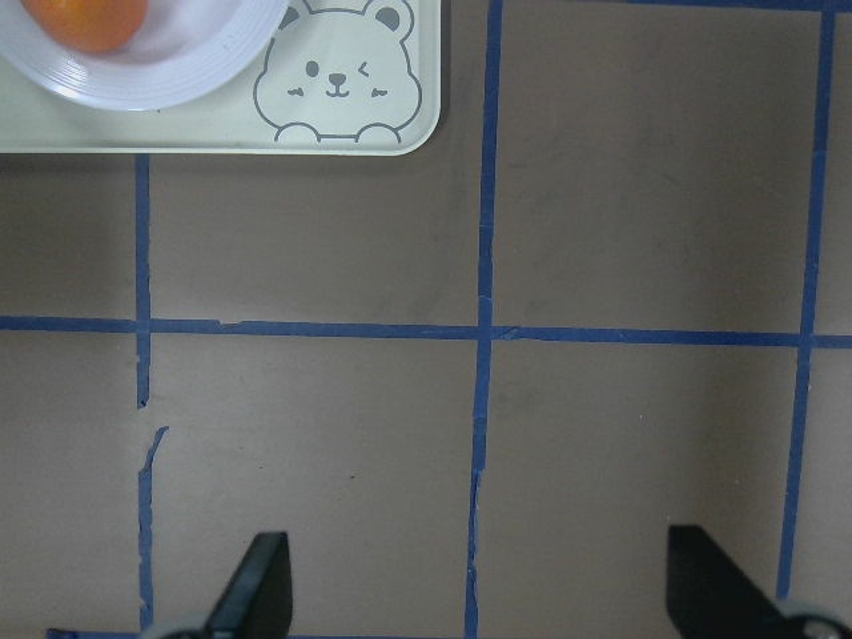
The remaining forward travel before the fingers are even with the plate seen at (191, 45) is twenty-nine centimetres.
Aiming the tool tip at the plate without moving forward requires seventeen centimetres left and twenty-one centimetres up.
